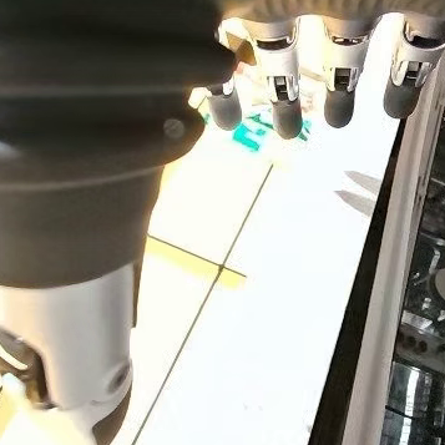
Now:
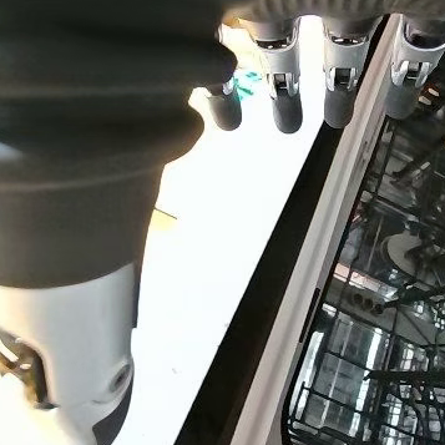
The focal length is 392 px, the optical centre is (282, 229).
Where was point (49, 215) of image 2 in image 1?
on the gripper
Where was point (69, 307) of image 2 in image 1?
on the gripper
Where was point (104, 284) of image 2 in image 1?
on the gripper
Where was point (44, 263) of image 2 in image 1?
on the gripper
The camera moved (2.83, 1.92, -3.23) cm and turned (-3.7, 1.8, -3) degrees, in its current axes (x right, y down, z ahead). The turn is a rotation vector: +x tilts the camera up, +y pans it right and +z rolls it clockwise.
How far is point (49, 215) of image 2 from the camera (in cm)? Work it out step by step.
Match in image 1: it moves with the camera, so can't triangulate
Depth by eye ≈ 5.2 cm
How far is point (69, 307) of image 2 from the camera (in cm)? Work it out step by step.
Match in image 1: it moves with the camera, so can't triangulate
Depth by eye ≈ 6.2 cm
